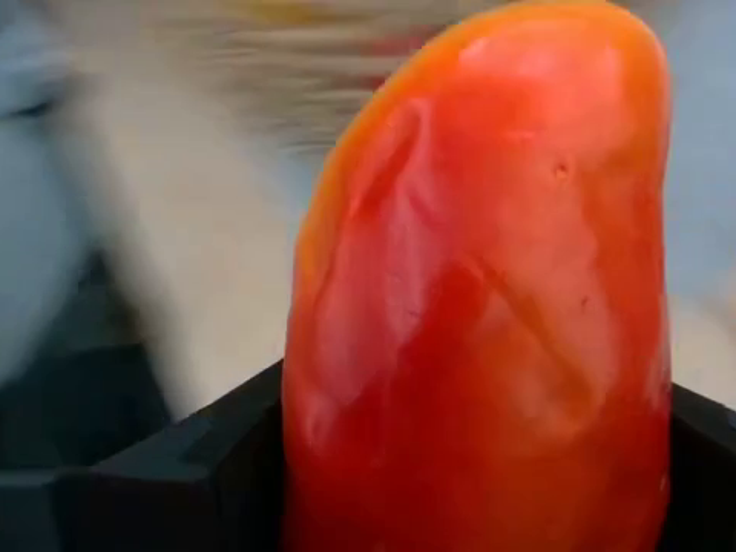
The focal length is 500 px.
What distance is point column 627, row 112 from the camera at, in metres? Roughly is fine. 0.07 m
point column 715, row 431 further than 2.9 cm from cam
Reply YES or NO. YES
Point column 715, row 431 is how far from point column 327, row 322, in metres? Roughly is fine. 0.05 m
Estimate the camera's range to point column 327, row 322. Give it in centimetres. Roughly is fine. 7 cm
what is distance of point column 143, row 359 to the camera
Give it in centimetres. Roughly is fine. 40 cm
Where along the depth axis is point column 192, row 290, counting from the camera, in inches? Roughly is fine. 15 in
